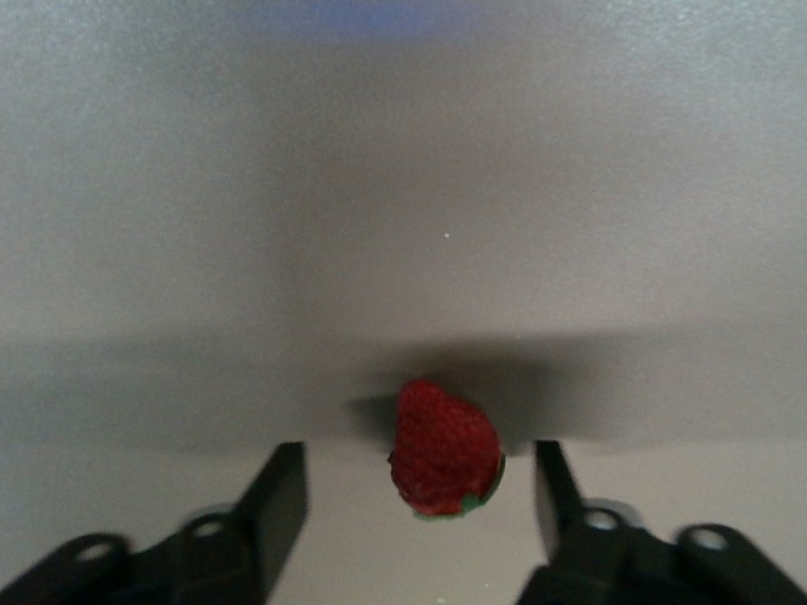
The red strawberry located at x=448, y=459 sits 14.3 centimetres from the camera.
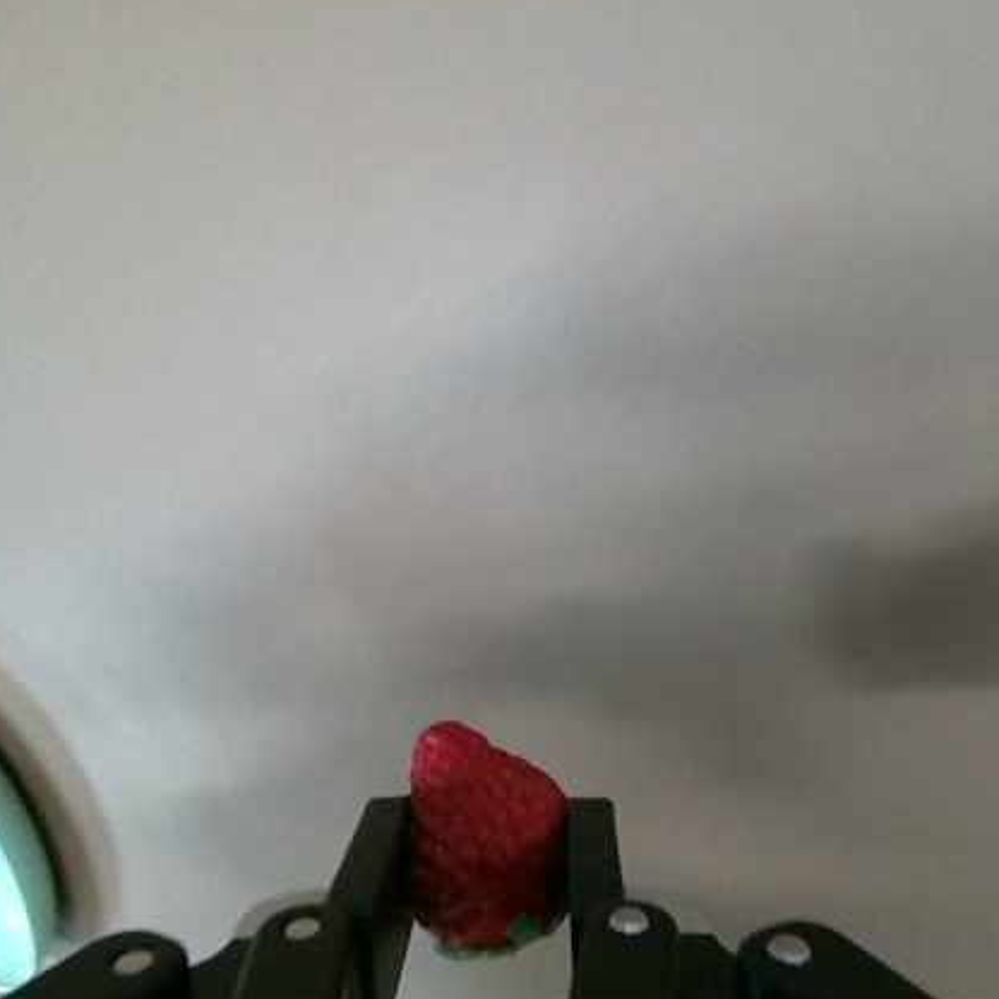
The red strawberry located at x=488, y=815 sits 14.8 centimetres from the camera.
